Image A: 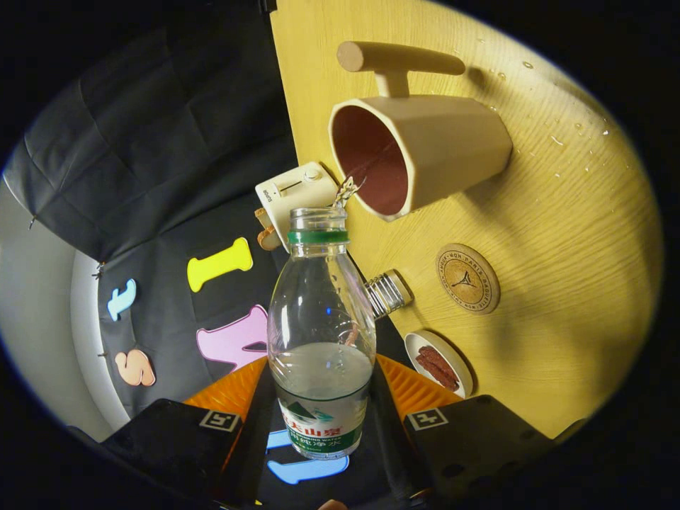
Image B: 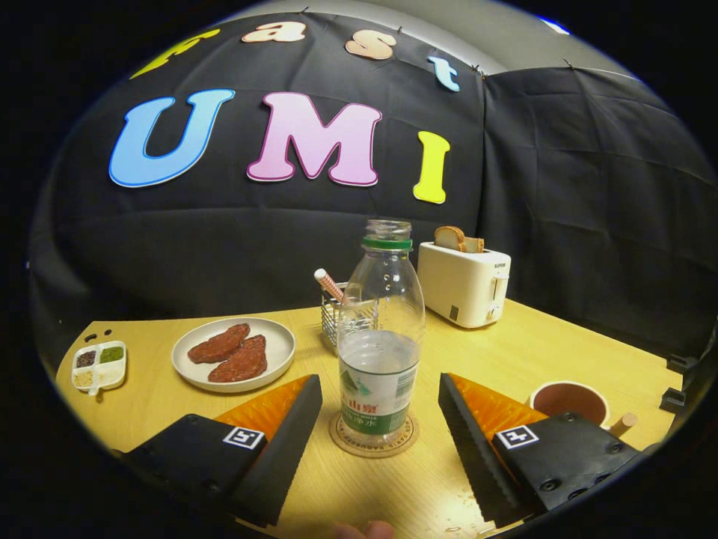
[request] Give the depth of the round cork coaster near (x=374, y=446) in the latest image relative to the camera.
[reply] 17.3 cm
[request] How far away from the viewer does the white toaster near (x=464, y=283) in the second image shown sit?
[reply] 43.1 cm
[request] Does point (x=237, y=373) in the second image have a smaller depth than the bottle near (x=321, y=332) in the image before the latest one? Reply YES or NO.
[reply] NO
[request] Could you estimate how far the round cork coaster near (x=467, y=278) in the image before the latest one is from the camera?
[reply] 23.9 cm
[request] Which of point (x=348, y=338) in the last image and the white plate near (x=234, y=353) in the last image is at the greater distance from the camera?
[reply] the white plate near (x=234, y=353) in the last image
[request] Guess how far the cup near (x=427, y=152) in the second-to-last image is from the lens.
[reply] 9.7 cm
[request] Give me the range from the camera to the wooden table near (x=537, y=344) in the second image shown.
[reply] 36.0 cm
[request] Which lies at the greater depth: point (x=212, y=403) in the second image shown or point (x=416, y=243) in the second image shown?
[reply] point (x=416, y=243) in the second image shown
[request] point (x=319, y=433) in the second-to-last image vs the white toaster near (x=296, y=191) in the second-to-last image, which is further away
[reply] the white toaster near (x=296, y=191) in the second-to-last image
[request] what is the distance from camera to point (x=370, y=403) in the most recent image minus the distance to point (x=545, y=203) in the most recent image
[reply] -63.7 cm
